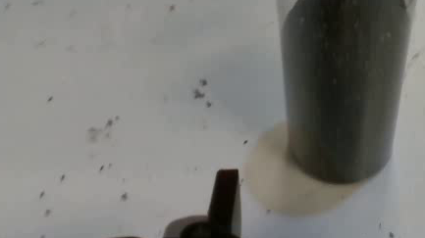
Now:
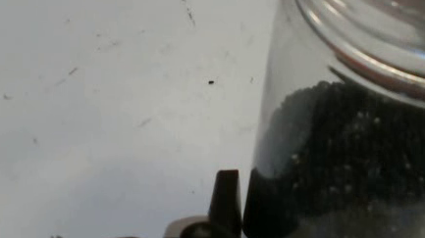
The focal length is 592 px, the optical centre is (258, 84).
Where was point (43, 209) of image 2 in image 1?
[199, 64]
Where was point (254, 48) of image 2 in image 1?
out of view
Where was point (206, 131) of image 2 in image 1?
hidden
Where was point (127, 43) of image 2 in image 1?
out of view
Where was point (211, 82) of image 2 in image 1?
hidden
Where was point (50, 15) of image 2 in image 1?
out of view
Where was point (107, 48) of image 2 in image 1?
out of view
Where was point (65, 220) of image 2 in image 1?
[209, 72]
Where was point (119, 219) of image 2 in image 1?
[240, 77]
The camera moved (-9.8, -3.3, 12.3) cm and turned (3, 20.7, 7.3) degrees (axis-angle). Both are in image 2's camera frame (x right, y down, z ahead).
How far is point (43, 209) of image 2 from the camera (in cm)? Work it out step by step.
Match in image 1: (199, 64)
Lens distortion: small
Without the rotation = (199, 64) rotated by (-3, -20.7, -7.3) degrees = (-35, 118)
Parallax in y = 118 - 209 = -91 px
Pixels from centre = 118 - 84 = 34 px
Depth = (focal length * move down - pixels from centre * move ahead) / parallax = (592 * (-3.3) - 34 * 12.3) / (-91) = (-1953.6 - 418.2) / (-91) = -2371.8 / (-91) = 26.1 cm
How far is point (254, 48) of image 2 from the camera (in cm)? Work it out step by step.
Match in image 1: out of view, so can't triangulate
Depth by eye: about 34.9 cm
